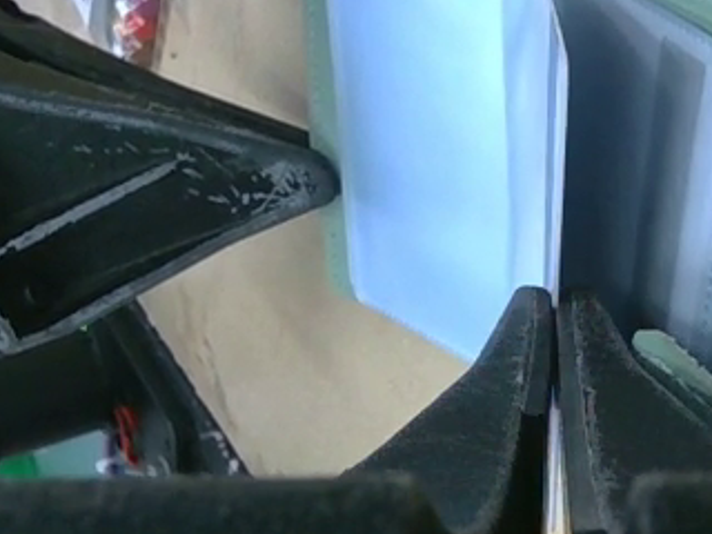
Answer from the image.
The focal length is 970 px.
### How far back from the lens is the spot at pixel (610,78)? Use a full sentence.
The estimated depth of the spot at pixel (610,78) from the camera is 0.137 m.

### In terms of distance to the camera, which is greater: the spot at pixel (183,172) or the spot at pixel (503,466)? Use a full sentence.
Of the spot at pixel (183,172) and the spot at pixel (503,466), the more remote from the camera is the spot at pixel (183,172).

### How far from the camera would you say the spot at pixel (604,272) is? Use a full sentence.
The spot at pixel (604,272) sits 0.144 m from the camera.

### What's the depth to the spot at pixel (617,259)? Use a full sentence.
The depth at the spot at pixel (617,259) is 0.140 m.

### Could you estimate how far the spot at pixel (179,386) is from the camera? Use a full sentence.
Along the camera's viewing axis, the spot at pixel (179,386) is 0.462 m out.

### How far apart, point to point, are the spot at pixel (604,272) and the spot at pixel (617,259)? Use a full sentence.
The segment joining the spot at pixel (604,272) and the spot at pixel (617,259) has a length of 0.004 m.

### So how far away from us is the spot at pixel (41,36) in this picture? Use a full sentence.
In this image, the depth of the spot at pixel (41,36) is roughly 0.234 m.

### how far the spot at pixel (503,466) from the spot at pixel (183,172)
Use a full sentence.
The vector from the spot at pixel (503,466) to the spot at pixel (183,172) has a length of 0.163 m.

